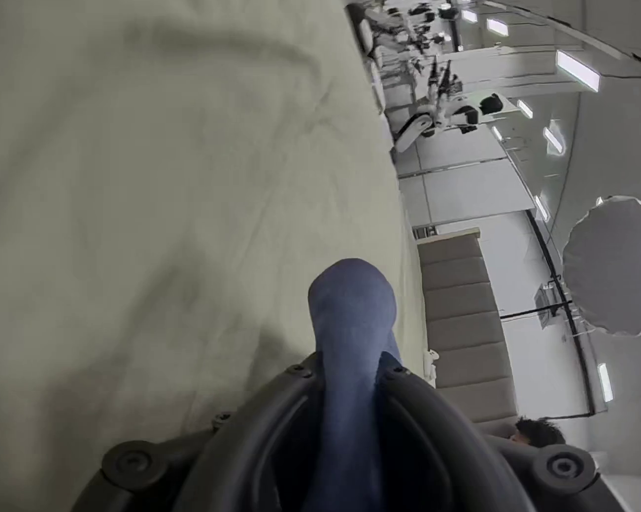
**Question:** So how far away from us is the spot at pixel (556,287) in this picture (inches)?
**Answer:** roughly 208.5 inches

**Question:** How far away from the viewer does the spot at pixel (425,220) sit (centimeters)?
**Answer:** roughly 300.8 centimeters

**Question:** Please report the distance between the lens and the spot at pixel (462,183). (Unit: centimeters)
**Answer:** roughly 310.0 centimeters

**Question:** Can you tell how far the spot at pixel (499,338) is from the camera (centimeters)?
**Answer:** roughly 99.9 centimeters

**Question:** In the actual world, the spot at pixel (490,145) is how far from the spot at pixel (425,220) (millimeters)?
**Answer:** roughly 1724 millimeters

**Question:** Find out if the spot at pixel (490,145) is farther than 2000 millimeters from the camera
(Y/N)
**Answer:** Y

